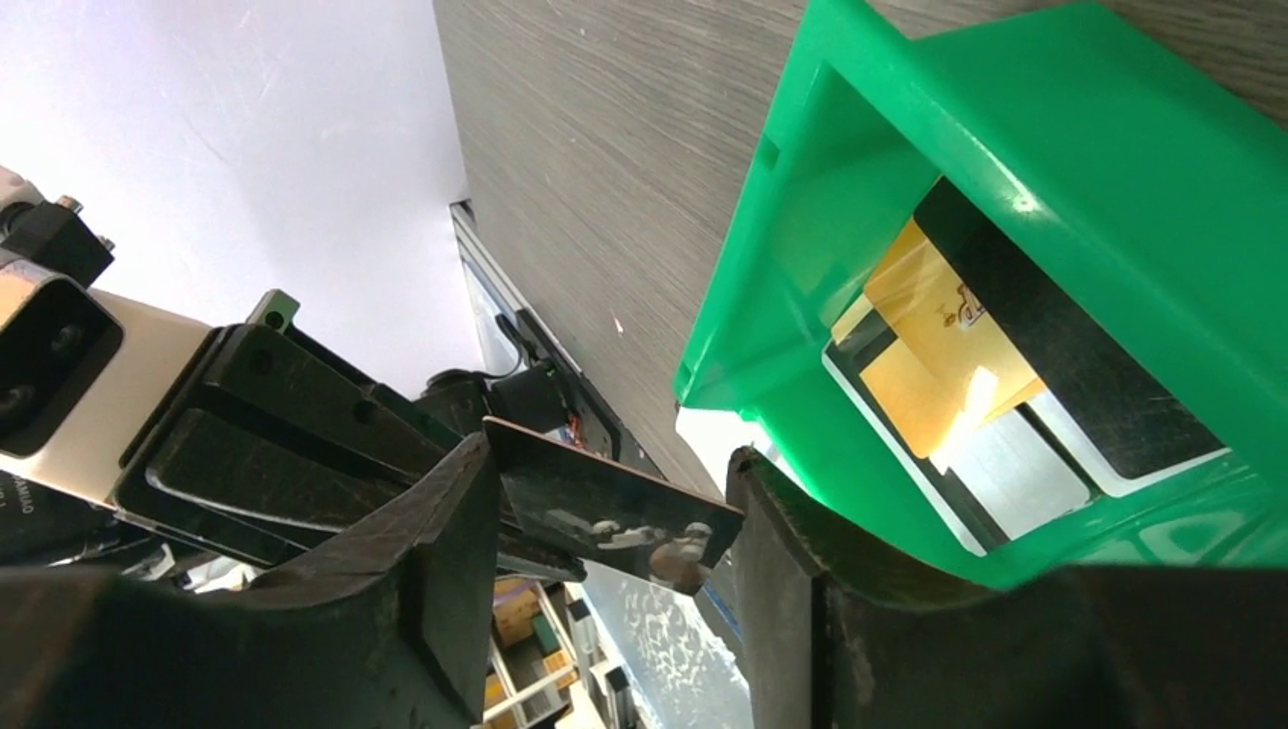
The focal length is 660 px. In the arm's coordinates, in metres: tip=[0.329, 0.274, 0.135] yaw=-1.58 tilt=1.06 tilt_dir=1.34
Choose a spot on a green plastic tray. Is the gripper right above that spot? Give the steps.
Green plastic tray: pixel (1120, 166)
Where the gripper would land: (932, 322)
Offset right in the image ≈ 0.044 m
Offset up in the image ≈ 0.070 m
Image right, in the arm's axes = (cos(yaw), sin(yaw)) = (cos(-1.58), sin(-1.58)) = (-0.009, -1.000)
Image up, in the arm's axes = (-sin(yaw), cos(yaw)) = (1.000, -0.009)
Move = offset right × image right + offset up × image up = 0.044 × (-0.009, -1.000) + 0.070 × (1.000, -0.009) = (0.070, -0.045) m
Target = tip + move = (0.329, 0.274) + (0.070, -0.045) = (0.399, 0.229) m
Length of the move = √(0.070² + (-0.045)²) = 0.083 m
Lined up (within 0.02 m)? 0.083 ≥ 0.02, so no
